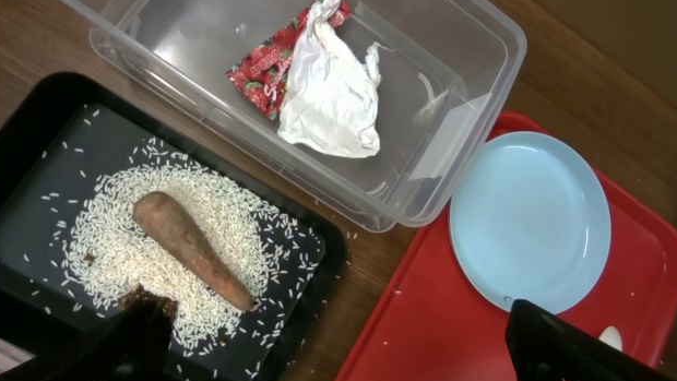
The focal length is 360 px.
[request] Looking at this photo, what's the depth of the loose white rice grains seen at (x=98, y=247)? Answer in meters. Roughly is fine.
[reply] 0.29 m
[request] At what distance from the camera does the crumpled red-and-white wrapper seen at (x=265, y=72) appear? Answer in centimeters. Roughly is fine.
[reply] 32 cm
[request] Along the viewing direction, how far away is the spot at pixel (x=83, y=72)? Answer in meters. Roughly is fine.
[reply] 0.30 m
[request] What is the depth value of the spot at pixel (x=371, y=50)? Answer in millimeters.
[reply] 324 mm
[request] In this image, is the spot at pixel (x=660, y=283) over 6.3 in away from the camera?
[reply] yep
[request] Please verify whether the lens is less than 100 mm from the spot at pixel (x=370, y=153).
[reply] nope
